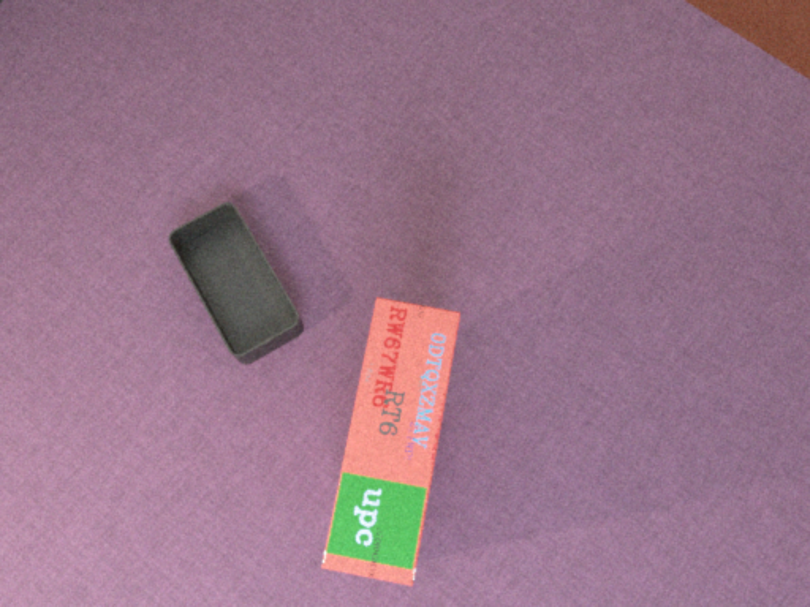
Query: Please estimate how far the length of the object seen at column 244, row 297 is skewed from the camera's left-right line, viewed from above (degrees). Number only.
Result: 59
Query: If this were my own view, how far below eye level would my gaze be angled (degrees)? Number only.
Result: 75
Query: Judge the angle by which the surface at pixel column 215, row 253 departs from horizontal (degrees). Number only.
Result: 0
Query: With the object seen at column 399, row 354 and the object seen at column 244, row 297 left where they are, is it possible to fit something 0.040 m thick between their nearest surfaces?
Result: yes
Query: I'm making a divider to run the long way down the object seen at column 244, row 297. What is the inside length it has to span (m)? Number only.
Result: 0.116
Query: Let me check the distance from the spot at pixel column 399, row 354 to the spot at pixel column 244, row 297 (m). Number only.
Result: 0.263
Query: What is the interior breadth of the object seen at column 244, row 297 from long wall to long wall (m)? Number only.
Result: 0.057
